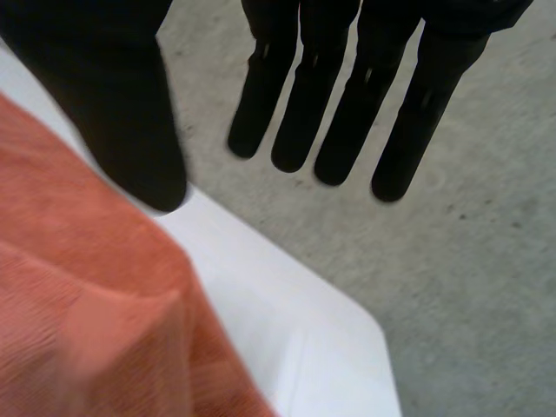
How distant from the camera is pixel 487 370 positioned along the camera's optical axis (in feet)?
1.770

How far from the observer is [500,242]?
0.499 m

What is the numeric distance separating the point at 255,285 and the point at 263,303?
0.032m

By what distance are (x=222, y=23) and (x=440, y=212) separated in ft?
1.436

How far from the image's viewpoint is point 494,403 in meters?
0.548

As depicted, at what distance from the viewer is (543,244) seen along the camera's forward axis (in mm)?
488

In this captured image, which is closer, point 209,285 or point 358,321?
point 209,285

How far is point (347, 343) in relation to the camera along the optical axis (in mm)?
422

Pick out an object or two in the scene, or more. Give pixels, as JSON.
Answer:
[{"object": "towel", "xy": [95, 321]}]

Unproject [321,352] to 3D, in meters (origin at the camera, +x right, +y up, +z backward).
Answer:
(0.050, -0.158, -0.368)

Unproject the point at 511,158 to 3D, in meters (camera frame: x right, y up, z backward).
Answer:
(0.332, 0.066, -0.477)

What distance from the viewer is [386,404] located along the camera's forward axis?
0.358 m

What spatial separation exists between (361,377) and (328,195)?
26.4cm

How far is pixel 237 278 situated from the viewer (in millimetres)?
401

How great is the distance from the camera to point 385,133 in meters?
0.504

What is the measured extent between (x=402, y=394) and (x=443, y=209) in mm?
325
